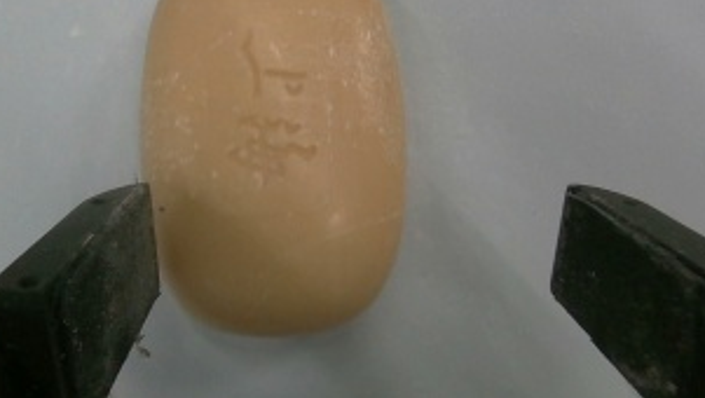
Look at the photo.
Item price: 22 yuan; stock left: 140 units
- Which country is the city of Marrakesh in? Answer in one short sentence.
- Marrakesh is in Morocco.
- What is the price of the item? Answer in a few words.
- 22 yuan
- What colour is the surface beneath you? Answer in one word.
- Grey
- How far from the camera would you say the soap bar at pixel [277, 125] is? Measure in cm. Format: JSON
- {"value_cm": 10.2}
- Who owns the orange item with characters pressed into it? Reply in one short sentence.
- I can't tell who owns it from the photo.
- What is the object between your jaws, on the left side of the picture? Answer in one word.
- Soap
